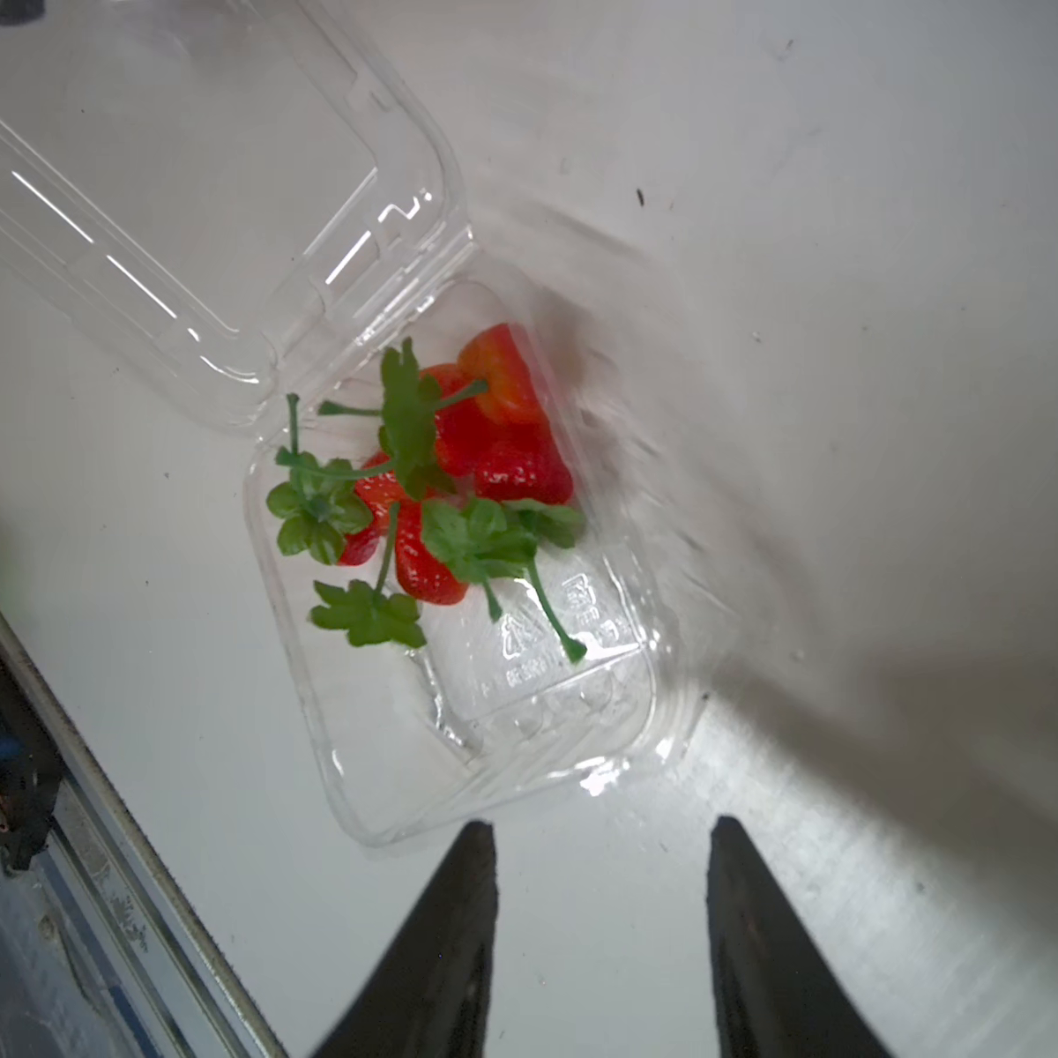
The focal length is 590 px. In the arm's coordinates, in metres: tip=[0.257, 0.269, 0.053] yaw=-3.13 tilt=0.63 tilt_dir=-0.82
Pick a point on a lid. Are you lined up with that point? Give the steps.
Lid: at (141, 182)
Going straight down, the gripper lands at: (671, 756)
Error right in the image ≈ -0.205 m
Error up in the image ≈ 0.166 m
Image right, in the arm's axes = (cos(yaw), sin(yaw)) = (cos(-3.13), sin(-3.13)) = (-1.000, -0.012)
Image up, in the arm's axes = (-sin(yaw), cos(yaw)) = (0.012, -1.000)
Move = error right × image right + error up × image up = -0.205 × (-1.000, -0.012) + 0.166 × (0.012, -1.000) = (0.207, -0.164) m
Target = tip + move = (0.257, 0.269) + (0.207, -0.164) = (0.464, 0.105) m
Length of the move = √(0.207² + (-0.164)²) = 0.264 m
Lined up (within 0.02 m)? 0.264 ≥ 0.02, so no
